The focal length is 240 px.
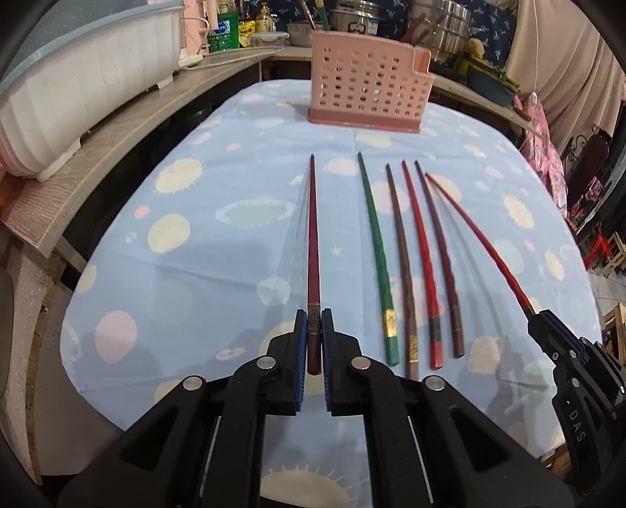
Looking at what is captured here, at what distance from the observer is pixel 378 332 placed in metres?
0.16

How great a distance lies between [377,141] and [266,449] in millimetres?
352

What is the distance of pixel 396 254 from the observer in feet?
0.64

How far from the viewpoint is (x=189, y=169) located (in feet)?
0.82

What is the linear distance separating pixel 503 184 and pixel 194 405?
42.7 centimetres

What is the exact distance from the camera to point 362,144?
29.0 centimetres

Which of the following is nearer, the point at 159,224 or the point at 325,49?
the point at 159,224

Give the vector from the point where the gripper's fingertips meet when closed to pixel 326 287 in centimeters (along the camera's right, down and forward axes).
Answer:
(0.9, -1.0, 4.5)

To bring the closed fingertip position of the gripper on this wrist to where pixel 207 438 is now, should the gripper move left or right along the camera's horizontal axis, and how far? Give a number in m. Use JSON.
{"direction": "left", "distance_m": 0.031}

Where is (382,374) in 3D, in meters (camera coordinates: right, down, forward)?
(0.022, 0.038, 0.068)

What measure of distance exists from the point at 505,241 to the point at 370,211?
16.9cm

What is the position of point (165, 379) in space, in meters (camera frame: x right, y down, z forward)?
(-0.102, 0.087, 0.125)

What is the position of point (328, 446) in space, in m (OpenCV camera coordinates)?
(0.009, 0.117, 0.111)

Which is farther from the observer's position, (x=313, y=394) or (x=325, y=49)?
(x=325, y=49)

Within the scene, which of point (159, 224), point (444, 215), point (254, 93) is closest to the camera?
point (159, 224)

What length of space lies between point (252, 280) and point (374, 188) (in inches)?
6.07

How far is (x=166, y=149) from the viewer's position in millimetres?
532

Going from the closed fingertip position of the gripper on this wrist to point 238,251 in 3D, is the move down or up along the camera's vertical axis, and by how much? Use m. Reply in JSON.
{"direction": "up", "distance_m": 0.036}

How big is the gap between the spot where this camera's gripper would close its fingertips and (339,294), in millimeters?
46

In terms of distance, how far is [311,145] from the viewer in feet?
0.92

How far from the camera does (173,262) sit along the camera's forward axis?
179 millimetres

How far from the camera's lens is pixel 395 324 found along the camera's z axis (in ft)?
0.51

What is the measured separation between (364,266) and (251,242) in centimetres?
9.4

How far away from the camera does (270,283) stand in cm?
17.5

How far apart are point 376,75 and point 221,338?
0.35 meters

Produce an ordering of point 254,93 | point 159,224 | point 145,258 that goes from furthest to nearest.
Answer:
point 254,93
point 159,224
point 145,258
